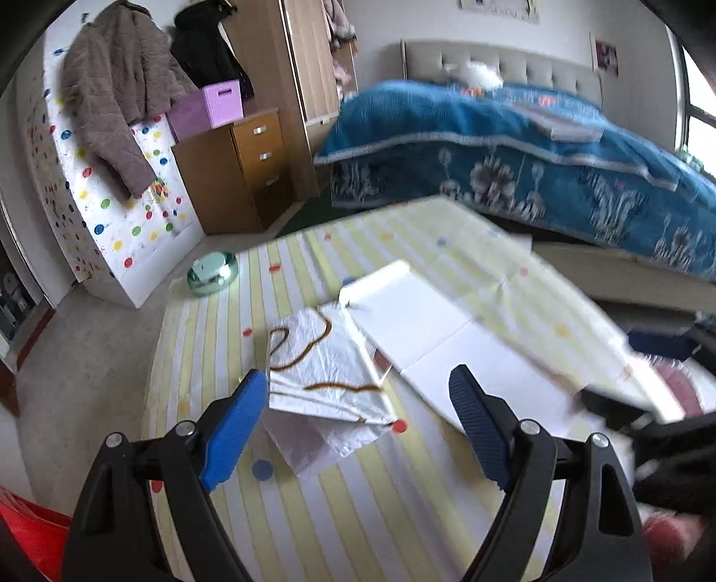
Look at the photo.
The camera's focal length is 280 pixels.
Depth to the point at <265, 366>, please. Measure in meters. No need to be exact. roughly 0.21 m
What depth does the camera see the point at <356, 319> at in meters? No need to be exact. roughly 0.23 m
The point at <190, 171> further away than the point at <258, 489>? yes
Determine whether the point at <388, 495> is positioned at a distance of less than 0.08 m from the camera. no
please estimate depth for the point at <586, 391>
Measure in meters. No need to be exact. roughly 0.15 m
